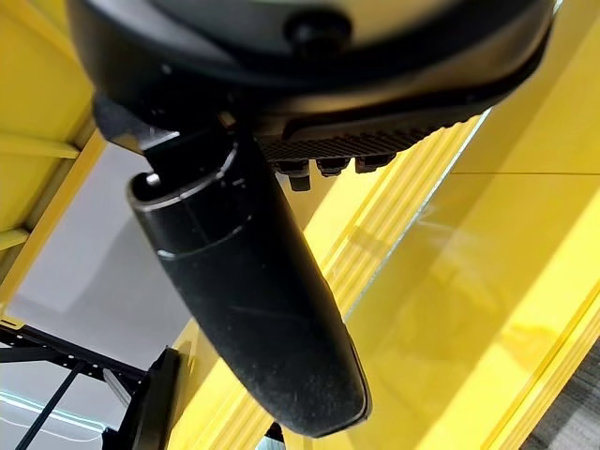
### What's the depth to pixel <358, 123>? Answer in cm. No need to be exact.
Approx. 6 centimetres.

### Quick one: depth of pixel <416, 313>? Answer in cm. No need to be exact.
Approx. 58 centimetres.

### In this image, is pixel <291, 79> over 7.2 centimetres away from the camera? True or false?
False.

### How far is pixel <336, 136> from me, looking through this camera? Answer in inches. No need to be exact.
Approx. 3 inches.

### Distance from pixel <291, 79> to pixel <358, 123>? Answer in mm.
Approx. 21 millimetres.

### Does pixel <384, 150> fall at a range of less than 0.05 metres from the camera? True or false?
False.

